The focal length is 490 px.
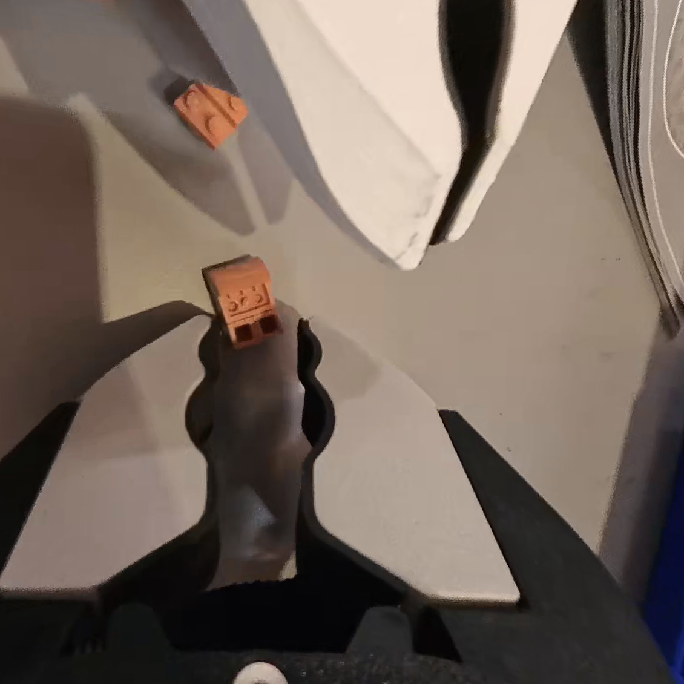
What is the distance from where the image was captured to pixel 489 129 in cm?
7.4

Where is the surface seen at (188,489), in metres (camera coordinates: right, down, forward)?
(-0.025, 0.024, 0.073)

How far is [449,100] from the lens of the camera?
66 mm

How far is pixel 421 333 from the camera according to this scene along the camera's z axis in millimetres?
178

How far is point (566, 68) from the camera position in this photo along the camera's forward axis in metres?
0.197

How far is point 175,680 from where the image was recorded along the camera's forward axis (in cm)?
4.7

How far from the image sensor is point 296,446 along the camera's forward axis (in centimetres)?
15.9

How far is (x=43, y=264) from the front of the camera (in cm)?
12.0

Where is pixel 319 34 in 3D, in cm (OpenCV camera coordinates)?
(-0.3, -3.2, 5.2)

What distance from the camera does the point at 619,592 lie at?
7.1 centimetres

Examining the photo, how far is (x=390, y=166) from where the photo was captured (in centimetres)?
6.8
